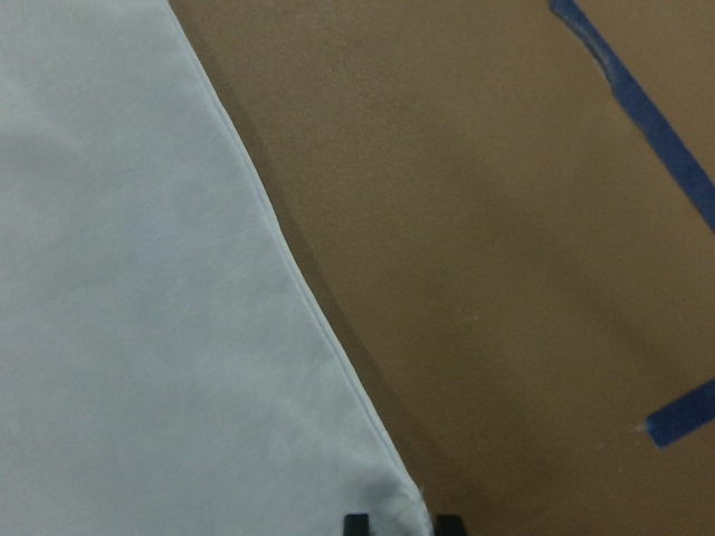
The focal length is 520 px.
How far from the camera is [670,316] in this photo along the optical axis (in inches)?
6.55

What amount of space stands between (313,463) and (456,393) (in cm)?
5.1

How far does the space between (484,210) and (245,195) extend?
0.085 meters

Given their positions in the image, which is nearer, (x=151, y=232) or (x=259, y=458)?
(x=259, y=458)

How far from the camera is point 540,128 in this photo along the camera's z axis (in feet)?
0.604

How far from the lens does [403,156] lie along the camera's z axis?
18.6cm

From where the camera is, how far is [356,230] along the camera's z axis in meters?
0.181

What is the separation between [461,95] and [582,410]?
0.116 m

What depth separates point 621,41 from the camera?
189mm

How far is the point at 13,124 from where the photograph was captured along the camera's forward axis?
19.9 cm

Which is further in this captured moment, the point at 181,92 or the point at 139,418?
the point at 181,92

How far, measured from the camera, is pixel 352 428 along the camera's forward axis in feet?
0.541

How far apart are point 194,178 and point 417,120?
0.275 feet

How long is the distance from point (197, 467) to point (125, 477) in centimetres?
2.4

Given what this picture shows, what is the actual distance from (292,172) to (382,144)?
34mm

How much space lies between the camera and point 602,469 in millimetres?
158

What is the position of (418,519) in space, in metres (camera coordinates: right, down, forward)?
(0.018, 0.077, 0.158)

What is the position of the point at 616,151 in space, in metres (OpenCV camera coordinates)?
(0.090, -0.040, 0.180)

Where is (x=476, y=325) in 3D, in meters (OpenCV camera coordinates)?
(0.039, 0.020, 0.171)

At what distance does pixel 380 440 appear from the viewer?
0.164 meters

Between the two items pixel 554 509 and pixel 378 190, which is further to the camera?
pixel 378 190
